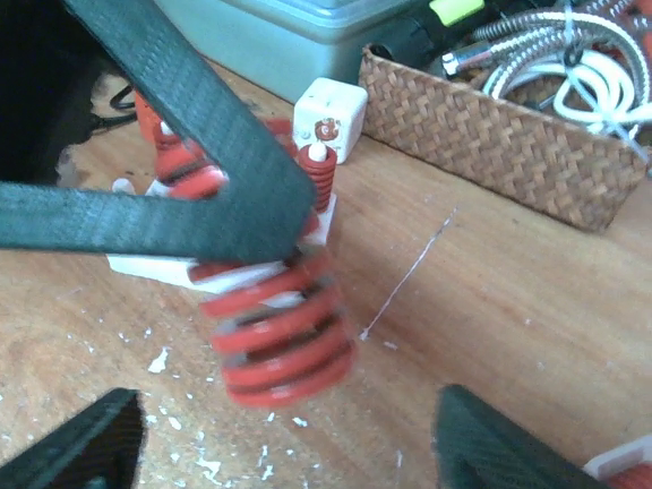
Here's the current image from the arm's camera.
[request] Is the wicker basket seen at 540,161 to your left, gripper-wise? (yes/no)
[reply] No
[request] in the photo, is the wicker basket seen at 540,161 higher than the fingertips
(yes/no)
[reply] Yes
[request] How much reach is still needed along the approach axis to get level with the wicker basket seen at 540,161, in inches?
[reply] 11.6 inches
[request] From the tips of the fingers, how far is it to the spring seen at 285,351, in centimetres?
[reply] 2.3 centimetres
